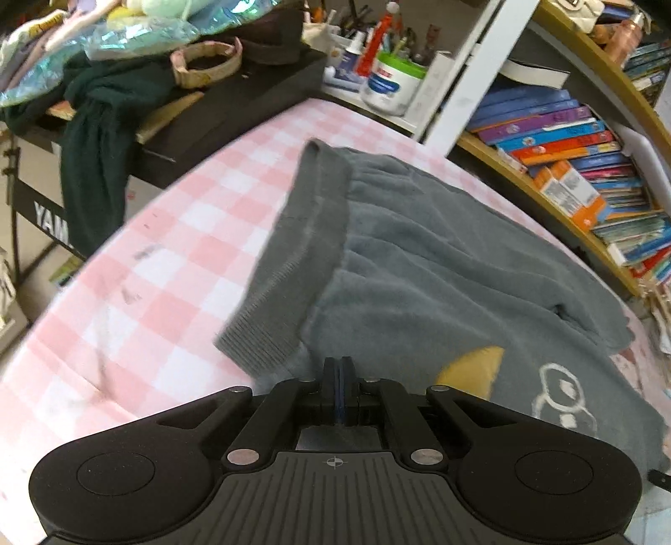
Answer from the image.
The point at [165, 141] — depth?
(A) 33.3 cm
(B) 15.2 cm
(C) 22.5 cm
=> C
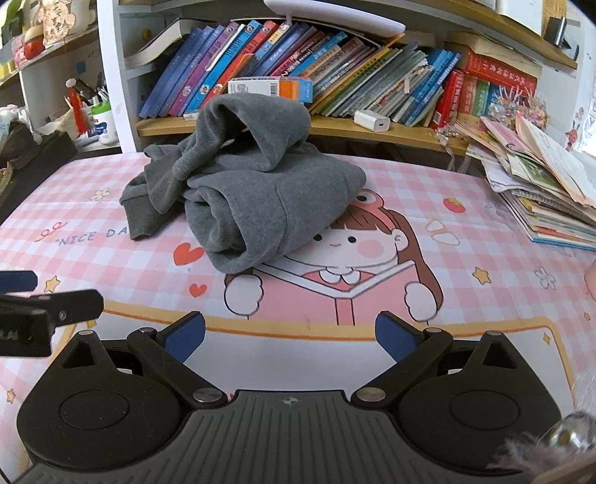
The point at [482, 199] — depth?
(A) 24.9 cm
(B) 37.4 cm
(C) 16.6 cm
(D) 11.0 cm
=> B
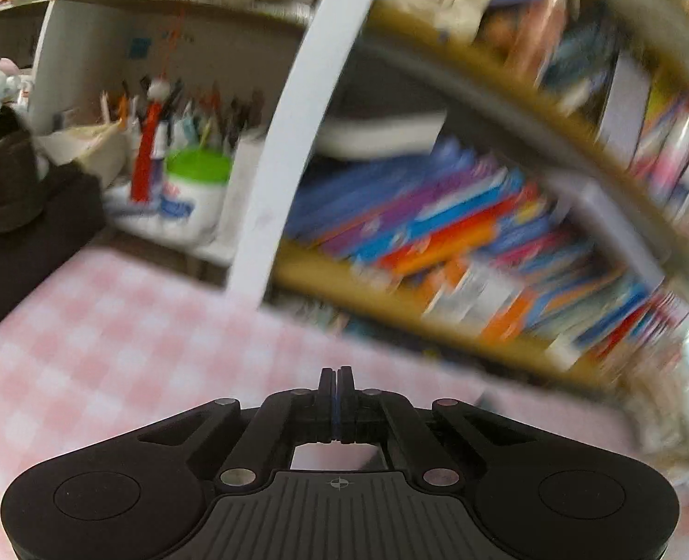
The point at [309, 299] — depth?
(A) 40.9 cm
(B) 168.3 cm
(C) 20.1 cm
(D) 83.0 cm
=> A
